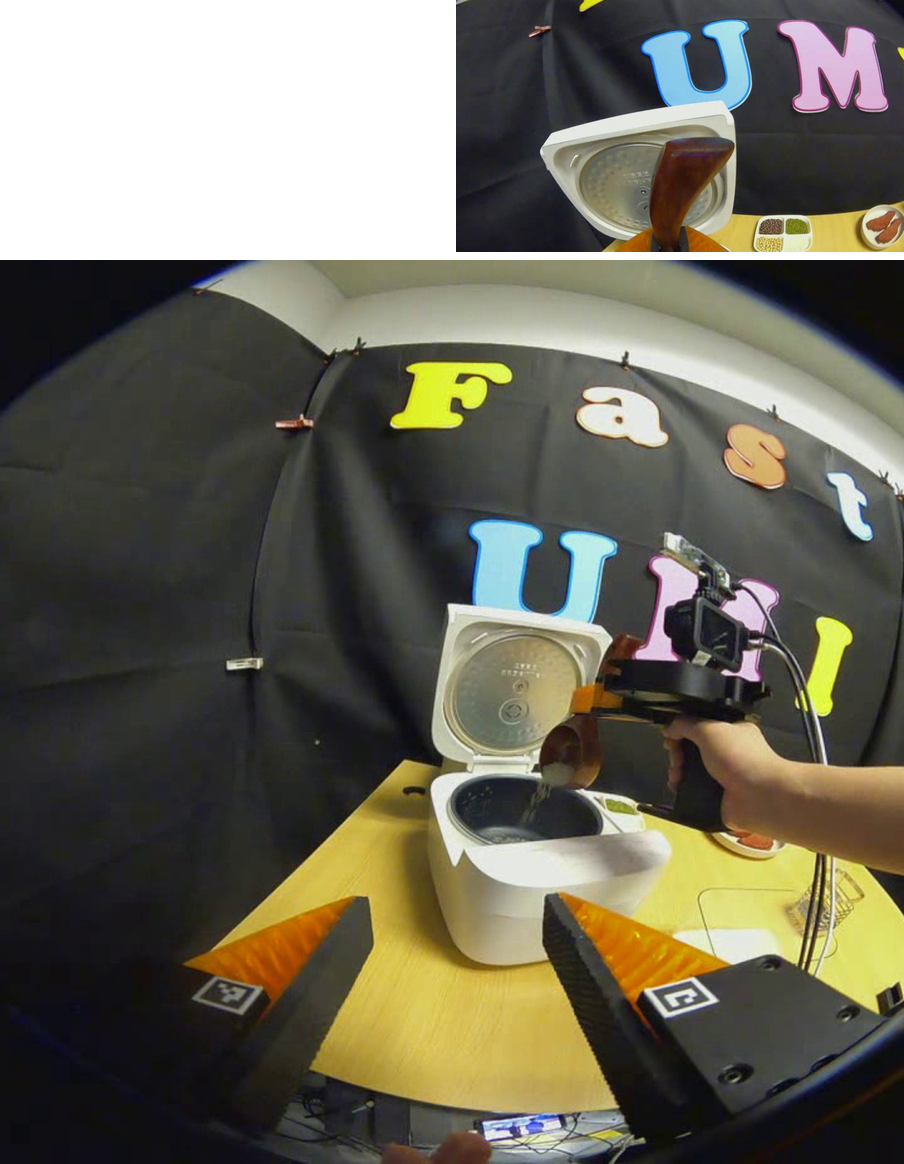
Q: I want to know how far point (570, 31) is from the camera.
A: I'd estimate 58.8 centimeters.
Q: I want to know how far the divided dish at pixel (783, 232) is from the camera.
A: I'd estimate 35.6 centimeters.
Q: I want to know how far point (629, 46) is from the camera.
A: I'd estimate 58.0 centimeters.
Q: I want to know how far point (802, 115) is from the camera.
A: I'd estimate 45.5 centimeters.
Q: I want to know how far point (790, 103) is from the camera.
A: I'd estimate 46.2 centimeters.
